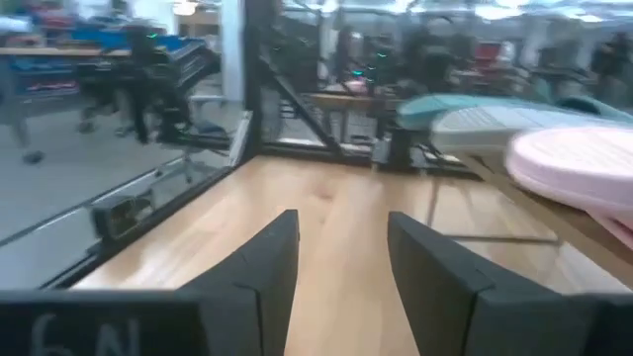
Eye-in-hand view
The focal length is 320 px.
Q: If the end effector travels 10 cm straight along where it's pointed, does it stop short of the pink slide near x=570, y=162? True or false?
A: false
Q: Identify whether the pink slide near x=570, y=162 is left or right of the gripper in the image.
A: right
